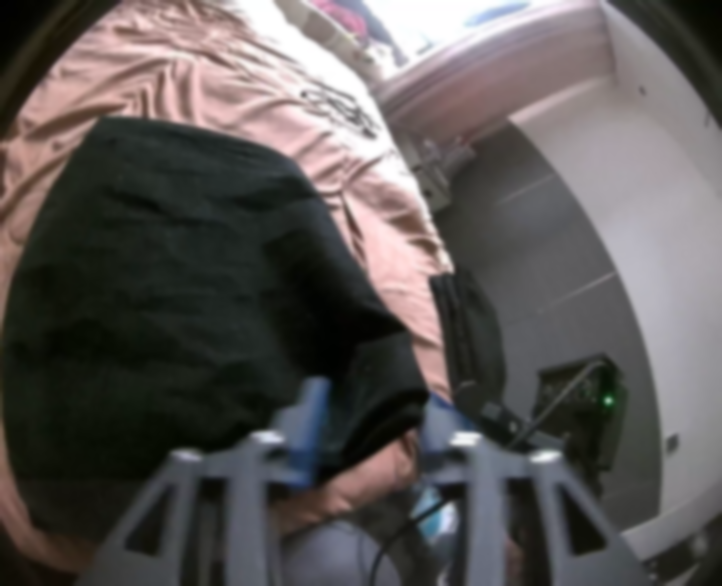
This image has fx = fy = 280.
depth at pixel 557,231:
1204mm
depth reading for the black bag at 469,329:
496mm
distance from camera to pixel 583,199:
1097mm
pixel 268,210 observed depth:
198mm
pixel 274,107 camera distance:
361mm
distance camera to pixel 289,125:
378mm
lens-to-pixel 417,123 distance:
1384mm
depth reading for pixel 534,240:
1288mm
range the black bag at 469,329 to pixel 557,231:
1219mm
